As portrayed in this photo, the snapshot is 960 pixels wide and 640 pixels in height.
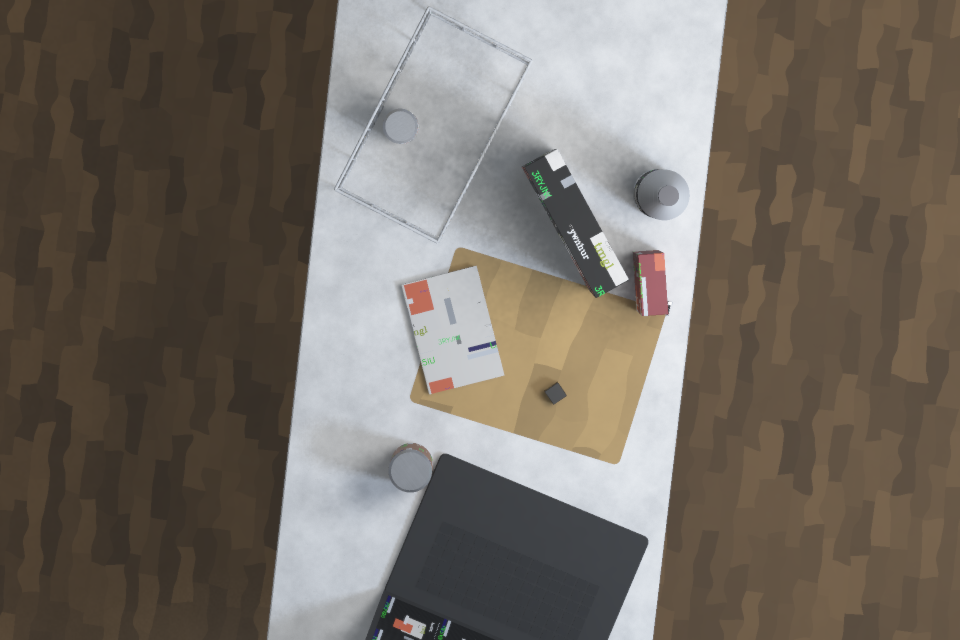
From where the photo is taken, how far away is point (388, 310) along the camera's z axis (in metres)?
5.077

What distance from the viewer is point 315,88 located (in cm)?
574.1

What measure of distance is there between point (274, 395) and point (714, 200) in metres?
0.846

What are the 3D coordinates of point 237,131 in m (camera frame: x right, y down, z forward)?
(-0.425, -0.331, 5.744)

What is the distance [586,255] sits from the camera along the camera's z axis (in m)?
4.789

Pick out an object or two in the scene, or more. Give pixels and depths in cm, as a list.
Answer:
- box (650, 282): 490.7 cm
- bottle (661, 194): 476.8 cm

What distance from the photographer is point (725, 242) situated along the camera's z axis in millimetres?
5756

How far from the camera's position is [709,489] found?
5777 millimetres

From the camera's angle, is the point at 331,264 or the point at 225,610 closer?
the point at 331,264

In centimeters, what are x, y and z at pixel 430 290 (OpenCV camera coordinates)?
(-7.7, -4.6, 506.3)

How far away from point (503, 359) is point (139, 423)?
94.6cm

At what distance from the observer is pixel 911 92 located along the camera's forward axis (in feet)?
18.843

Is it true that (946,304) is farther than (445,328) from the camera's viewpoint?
Yes

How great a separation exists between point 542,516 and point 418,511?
192mm

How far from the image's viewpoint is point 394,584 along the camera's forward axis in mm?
5086

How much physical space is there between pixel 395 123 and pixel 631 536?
2.442 feet

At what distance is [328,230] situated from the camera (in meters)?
5.071
